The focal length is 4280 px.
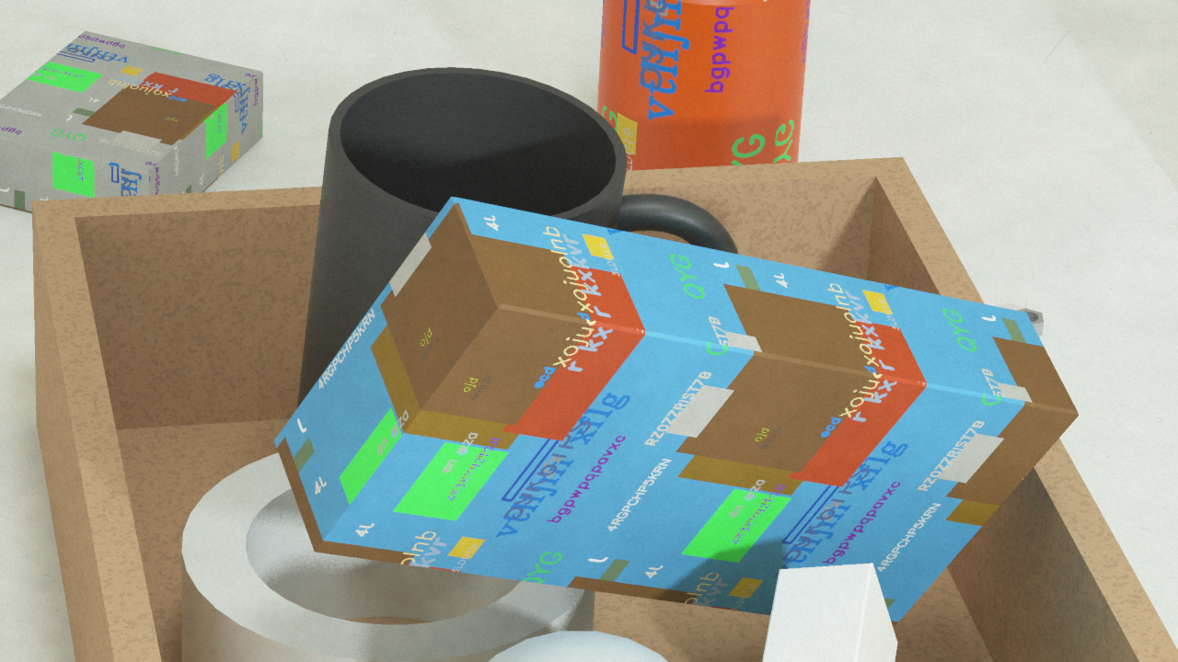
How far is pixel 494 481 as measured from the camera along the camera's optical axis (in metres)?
1.02

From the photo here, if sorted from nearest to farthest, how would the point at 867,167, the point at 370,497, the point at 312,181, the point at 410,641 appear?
the point at 370,497 → the point at 410,641 → the point at 867,167 → the point at 312,181

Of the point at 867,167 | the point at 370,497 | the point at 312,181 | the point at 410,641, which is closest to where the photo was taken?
the point at 370,497

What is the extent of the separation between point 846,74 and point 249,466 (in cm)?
40.8

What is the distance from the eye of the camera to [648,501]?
105.0cm

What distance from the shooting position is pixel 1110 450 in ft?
4.22

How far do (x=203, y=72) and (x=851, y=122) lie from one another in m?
0.22

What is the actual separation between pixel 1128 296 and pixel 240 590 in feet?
1.25

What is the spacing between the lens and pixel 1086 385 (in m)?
1.32

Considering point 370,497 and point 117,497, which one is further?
point 117,497

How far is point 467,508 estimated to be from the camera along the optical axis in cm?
102.8

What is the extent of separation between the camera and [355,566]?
1175 millimetres

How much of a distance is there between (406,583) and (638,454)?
0.16 metres

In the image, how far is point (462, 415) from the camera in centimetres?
100.1

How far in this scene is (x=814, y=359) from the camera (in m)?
1.03

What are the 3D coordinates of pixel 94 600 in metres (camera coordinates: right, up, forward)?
(-0.126, -0.069, 1.086)

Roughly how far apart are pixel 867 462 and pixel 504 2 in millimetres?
505

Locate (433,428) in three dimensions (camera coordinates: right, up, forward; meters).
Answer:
(-0.036, -0.023, 1.001)

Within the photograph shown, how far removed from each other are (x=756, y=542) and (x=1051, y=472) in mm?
96

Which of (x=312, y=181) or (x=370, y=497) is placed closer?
(x=370, y=497)

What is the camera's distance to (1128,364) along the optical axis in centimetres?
133.2

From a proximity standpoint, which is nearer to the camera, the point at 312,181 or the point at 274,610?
the point at 274,610

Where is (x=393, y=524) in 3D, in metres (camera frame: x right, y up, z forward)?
(-0.047, -0.046, 1.024)
